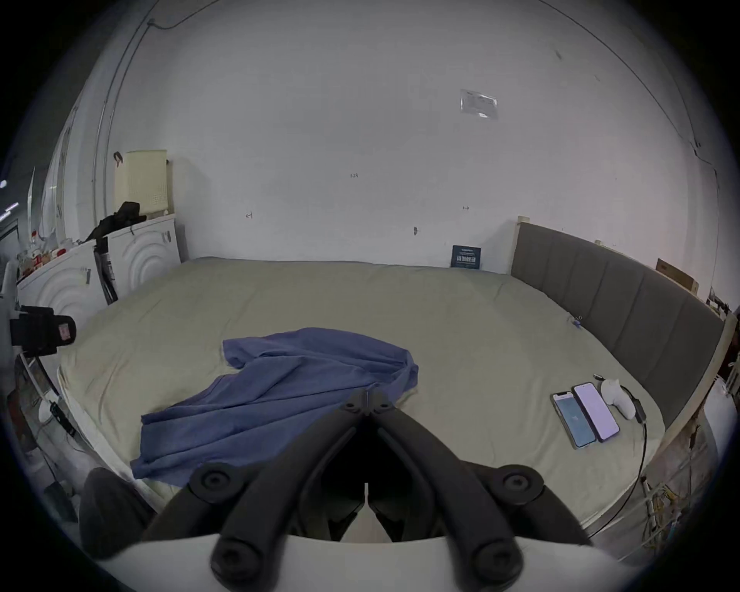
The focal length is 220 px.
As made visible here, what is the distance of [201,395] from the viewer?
11.90 inches

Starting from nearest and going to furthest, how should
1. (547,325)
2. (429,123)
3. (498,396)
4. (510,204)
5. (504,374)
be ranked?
(498,396), (504,374), (547,325), (429,123), (510,204)

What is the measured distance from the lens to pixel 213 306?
616mm

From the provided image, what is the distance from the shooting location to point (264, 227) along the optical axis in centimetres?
115.2

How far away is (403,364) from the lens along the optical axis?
0.390 m

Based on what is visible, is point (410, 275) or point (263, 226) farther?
point (263, 226)

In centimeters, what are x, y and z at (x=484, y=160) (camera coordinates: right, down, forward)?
(62.0, -73.8, 93.1)

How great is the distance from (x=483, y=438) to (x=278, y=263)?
1117 millimetres

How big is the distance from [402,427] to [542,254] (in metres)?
1.069

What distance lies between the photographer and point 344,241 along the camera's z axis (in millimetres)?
1167

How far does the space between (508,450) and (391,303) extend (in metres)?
0.530

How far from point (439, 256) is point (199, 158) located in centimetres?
167.4

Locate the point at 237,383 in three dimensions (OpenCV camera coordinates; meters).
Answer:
(-0.241, 0.158, 0.333)

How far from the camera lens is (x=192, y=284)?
76.7 centimetres

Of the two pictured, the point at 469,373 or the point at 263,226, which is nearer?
the point at 469,373

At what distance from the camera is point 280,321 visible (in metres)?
0.571

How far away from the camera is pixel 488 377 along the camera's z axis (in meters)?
0.400

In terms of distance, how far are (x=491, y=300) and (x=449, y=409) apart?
0.536 m

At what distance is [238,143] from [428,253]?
1.316m

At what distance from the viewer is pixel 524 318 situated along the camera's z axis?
60.3 cm

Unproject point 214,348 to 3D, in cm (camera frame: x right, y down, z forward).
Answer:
(-37.5, 12.6, 43.2)

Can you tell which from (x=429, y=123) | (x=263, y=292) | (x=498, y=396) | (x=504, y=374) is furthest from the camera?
(x=429, y=123)
